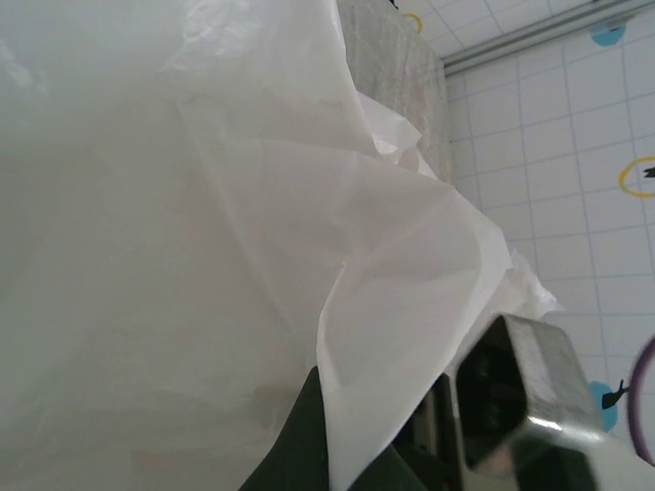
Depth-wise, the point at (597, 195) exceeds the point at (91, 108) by 46.0 centimetres.
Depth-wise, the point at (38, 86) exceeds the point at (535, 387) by 8.4 centimetres.
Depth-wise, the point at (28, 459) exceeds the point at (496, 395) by 4.6 centimetres.
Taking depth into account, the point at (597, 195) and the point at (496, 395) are 69.7 centimetres apart.
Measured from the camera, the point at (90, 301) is 20.8 centimetres away.
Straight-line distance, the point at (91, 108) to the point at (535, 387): 24.9 centimetres.
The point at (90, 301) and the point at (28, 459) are 7.4 centimetres apart.
